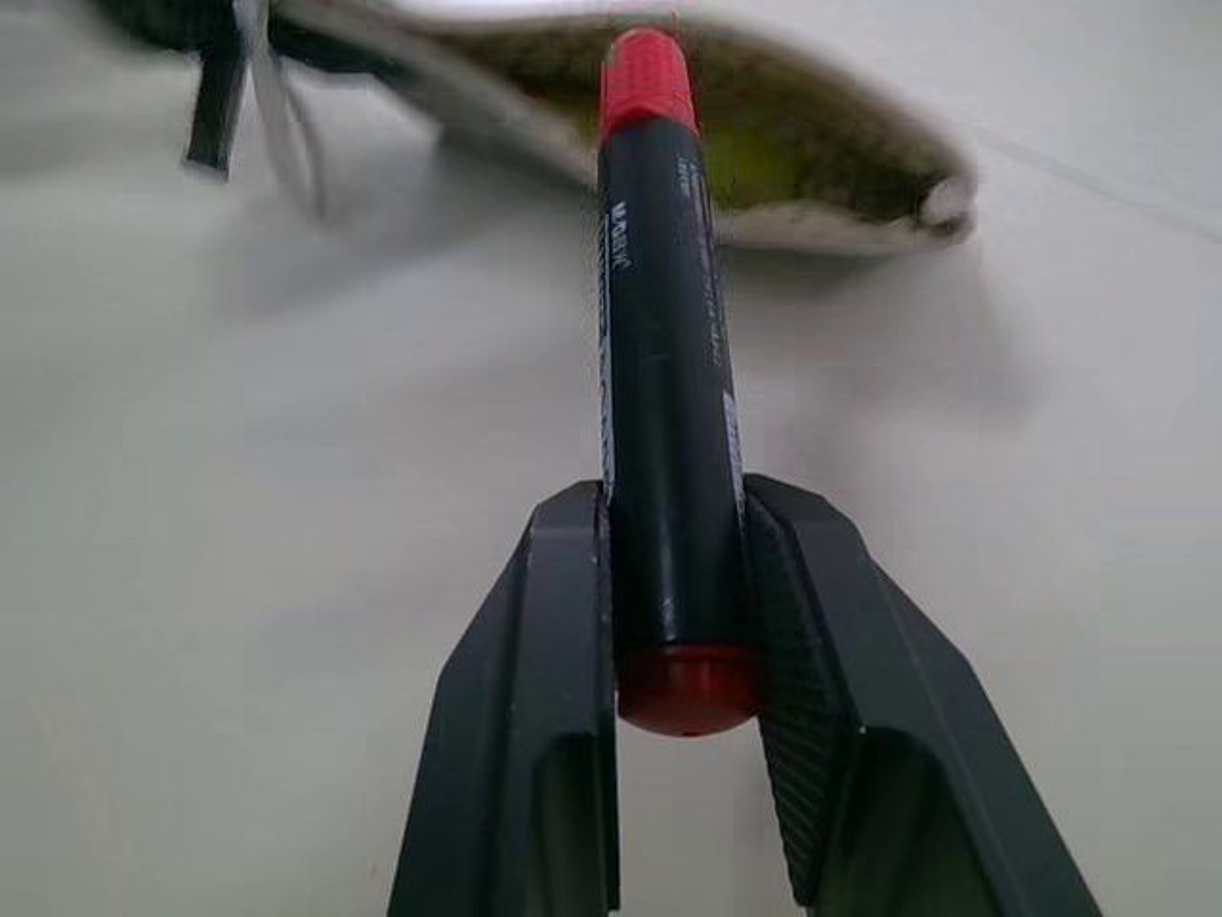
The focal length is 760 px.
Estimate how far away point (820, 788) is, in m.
0.062
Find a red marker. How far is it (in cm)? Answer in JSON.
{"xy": [673, 469], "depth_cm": 8.9}
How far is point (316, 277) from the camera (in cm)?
22.6
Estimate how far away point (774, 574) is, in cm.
7.6
